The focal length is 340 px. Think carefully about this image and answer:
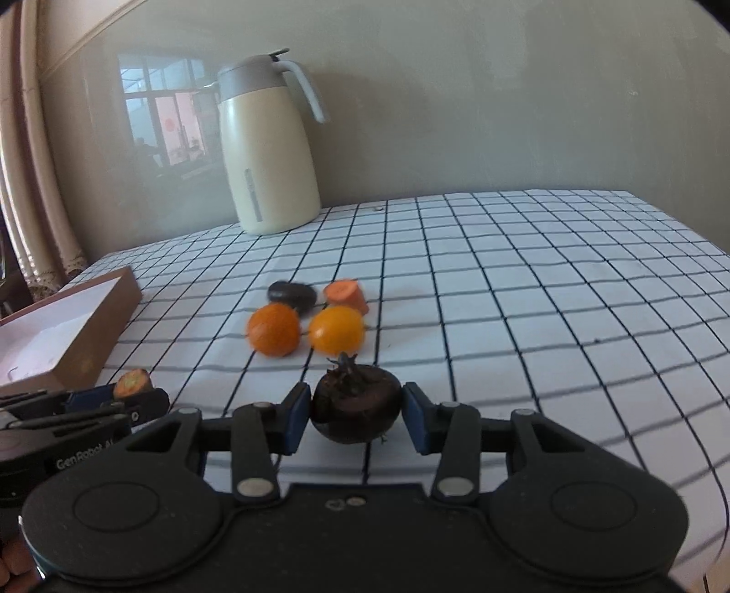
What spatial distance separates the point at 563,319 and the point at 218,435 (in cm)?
23.3

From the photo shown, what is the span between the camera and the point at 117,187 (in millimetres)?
570

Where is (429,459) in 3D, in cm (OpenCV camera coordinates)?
(3.4, 7.2, 15.1)

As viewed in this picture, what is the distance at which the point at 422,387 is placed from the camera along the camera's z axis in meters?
0.19

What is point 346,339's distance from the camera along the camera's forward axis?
215 mm

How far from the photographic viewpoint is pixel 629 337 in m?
0.18

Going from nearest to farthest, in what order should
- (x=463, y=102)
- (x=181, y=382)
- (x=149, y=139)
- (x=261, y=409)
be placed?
(x=261, y=409) → (x=181, y=382) → (x=463, y=102) → (x=149, y=139)

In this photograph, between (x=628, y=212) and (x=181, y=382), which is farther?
(x=628, y=212)

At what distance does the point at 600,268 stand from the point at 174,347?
40.3 cm

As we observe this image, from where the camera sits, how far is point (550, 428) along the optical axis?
0.08 metres

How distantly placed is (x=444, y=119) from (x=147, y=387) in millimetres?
530

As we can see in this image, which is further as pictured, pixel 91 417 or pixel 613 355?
pixel 613 355

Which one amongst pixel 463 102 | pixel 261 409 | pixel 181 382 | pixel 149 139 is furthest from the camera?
pixel 149 139

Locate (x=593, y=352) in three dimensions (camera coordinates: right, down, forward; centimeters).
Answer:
(15.4, 2.8, 18.3)

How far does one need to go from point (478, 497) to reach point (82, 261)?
924 mm

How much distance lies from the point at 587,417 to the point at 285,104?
48.4 centimetres

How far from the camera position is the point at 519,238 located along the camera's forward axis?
0.34 meters

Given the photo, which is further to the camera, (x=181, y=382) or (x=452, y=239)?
(x=452, y=239)

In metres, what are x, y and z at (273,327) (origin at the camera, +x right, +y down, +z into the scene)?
(-0.057, 0.012, 0.223)

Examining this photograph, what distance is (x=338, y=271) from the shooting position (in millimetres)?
339

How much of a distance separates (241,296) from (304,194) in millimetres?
212

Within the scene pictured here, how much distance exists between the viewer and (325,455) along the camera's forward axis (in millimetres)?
163

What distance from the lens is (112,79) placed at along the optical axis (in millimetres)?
440
